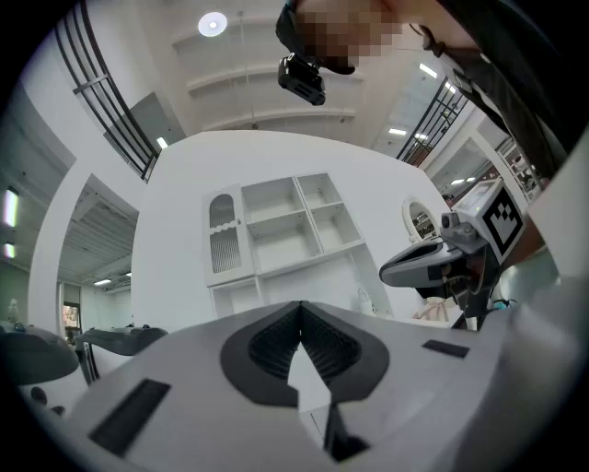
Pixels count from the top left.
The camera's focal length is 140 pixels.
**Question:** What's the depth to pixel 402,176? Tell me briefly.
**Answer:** The camera is 1.48 metres from pixel 402,176.

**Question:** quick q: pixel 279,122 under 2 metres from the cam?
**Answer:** no

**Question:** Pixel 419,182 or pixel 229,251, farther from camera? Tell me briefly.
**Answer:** Pixel 419,182 is the more distant one.

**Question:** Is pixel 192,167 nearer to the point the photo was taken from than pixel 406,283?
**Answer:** no

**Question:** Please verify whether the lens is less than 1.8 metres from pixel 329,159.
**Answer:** yes

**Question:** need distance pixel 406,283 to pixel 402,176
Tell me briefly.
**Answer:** Looks like 2.02 metres.

